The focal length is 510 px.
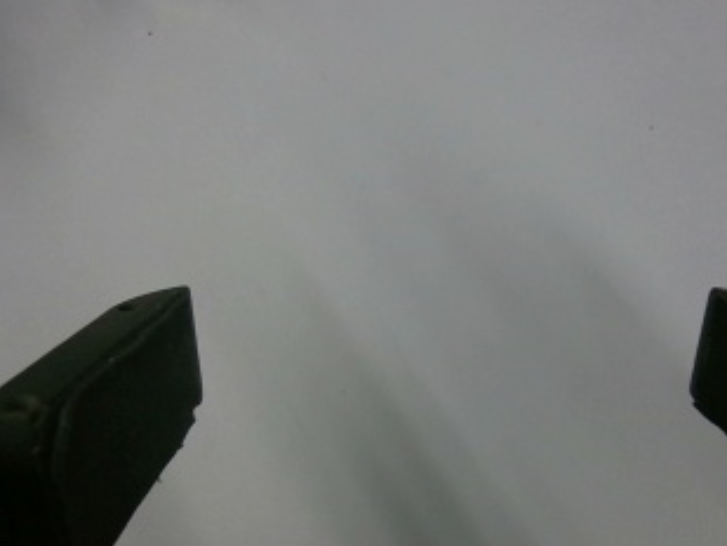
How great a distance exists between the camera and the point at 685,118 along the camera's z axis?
0.199 metres

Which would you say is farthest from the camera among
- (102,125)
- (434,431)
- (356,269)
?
(102,125)

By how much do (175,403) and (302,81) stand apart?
0.168 m

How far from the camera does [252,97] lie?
212 mm

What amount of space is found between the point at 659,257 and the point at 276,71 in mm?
168

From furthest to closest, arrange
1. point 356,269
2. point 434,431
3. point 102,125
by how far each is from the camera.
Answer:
point 102,125 > point 356,269 > point 434,431

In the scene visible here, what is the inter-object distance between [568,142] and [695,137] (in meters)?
0.052

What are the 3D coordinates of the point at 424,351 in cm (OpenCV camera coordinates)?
(2.0, 2.6, 16.7)

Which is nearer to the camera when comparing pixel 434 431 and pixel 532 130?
pixel 434 431

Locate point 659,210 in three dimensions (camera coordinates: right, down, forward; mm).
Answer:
(111, -23, 183)

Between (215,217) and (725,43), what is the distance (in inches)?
9.08

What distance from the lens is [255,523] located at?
150mm

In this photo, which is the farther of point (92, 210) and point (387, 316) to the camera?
point (92, 210)

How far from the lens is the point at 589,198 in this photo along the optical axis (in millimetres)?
186

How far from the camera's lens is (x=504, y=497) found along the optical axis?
149 mm

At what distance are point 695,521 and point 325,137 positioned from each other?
17.9cm

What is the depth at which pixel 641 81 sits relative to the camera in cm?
20.7

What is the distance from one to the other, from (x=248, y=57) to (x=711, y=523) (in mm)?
237

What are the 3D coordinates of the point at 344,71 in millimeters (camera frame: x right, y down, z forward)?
(-8, -84, 215)

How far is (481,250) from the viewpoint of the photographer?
7.09 inches

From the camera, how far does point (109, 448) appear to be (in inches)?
2.54

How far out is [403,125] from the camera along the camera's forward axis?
0.203m

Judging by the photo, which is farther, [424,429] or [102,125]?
[102,125]
